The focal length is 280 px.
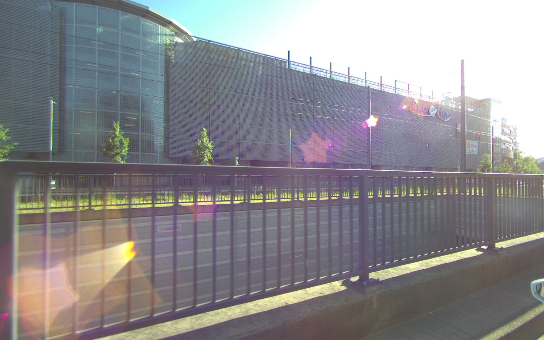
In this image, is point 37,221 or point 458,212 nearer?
point 458,212

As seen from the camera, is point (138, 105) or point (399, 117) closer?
point (138, 105)

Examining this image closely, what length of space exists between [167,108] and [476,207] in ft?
149

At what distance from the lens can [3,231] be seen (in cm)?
705

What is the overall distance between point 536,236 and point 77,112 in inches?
1775

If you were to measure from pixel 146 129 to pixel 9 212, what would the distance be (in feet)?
119

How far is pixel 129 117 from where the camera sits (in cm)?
4167

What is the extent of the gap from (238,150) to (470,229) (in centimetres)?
4611

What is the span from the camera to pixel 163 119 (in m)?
42.7

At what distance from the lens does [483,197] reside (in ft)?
12.6

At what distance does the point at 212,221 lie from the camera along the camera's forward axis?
32.1 ft

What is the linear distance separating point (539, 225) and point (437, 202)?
3.08 meters

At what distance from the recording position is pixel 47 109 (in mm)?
35424

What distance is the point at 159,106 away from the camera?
42.3m

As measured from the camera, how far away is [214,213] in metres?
9.82

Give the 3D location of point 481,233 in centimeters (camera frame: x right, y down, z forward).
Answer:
(282, 79, 378)

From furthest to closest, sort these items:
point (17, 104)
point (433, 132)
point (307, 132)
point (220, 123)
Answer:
point (433, 132) → point (307, 132) → point (220, 123) → point (17, 104)

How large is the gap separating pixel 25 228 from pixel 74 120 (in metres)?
36.4

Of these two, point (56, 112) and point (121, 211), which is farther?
point (56, 112)

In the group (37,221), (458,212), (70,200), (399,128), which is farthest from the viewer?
(399,128)

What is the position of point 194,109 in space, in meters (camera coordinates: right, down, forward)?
(-12.76, -9.60, 44.68)

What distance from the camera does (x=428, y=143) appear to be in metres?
77.9

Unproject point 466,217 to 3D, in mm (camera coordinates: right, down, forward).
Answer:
(2445, 554, 3551)
